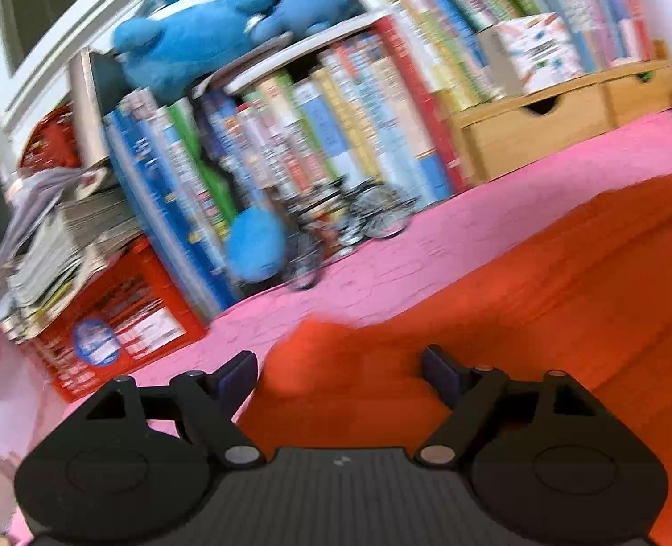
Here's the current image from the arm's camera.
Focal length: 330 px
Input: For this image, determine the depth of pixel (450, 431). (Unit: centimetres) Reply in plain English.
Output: Pixel (450, 431) appears at a camera distance of 6.5 centimetres.
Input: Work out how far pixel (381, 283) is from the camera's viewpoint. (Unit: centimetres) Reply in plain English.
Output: Pixel (381, 283) sits 28.8 centimetres from the camera.
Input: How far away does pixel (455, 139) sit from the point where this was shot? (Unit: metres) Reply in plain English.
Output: The range from the camera to pixel (455, 139) is 0.328 metres.
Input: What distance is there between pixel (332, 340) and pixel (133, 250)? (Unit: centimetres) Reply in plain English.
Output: Taking depth into account, pixel (332, 340) and pixel (133, 250) are 28.3 centimetres apart.
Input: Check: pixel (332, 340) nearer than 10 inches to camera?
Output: yes
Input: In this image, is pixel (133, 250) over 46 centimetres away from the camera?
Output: no
